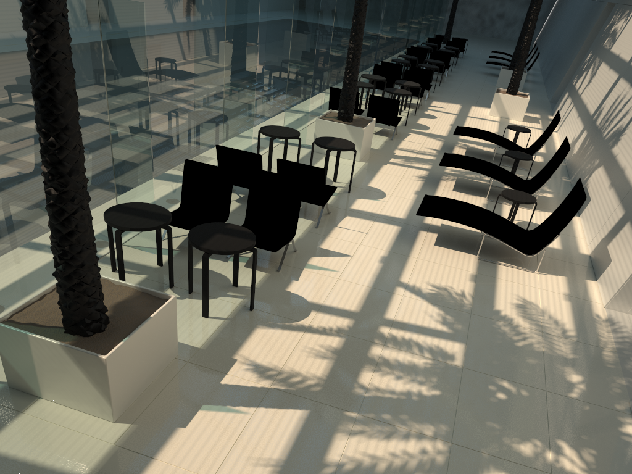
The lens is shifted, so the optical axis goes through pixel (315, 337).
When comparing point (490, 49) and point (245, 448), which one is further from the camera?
point (490, 49)

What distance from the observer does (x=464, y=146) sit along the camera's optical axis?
1278cm

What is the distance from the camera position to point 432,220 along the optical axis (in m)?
8.63

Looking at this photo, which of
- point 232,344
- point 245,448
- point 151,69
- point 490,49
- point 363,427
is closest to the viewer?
point 245,448

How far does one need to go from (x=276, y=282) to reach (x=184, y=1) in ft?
11.9

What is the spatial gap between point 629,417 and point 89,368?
4820 mm

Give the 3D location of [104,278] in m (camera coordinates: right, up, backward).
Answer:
(-1.89, 0.52, -4.80)

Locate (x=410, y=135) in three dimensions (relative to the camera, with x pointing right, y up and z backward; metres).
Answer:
(2.28, 4.88, -13.02)

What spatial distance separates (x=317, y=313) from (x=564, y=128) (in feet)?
40.3

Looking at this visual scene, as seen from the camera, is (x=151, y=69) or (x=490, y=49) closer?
(x=151, y=69)

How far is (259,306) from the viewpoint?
233 inches

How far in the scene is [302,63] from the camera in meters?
10.3

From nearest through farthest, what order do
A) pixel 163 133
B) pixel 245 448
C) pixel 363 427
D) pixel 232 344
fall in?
pixel 245 448
pixel 363 427
pixel 232 344
pixel 163 133

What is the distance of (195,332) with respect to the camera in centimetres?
538

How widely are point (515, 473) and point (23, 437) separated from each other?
383 centimetres

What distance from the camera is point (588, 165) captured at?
10.6 m

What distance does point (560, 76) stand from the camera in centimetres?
1986

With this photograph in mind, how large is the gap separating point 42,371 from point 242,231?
2.40 meters

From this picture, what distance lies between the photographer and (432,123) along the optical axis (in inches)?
568

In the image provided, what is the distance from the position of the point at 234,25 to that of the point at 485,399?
6.26 meters

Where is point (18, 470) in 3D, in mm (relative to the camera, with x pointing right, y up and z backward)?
(-2093, -938, -3781)

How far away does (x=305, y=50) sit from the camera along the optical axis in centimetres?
1017

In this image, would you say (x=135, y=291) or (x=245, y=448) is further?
(x=135, y=291)
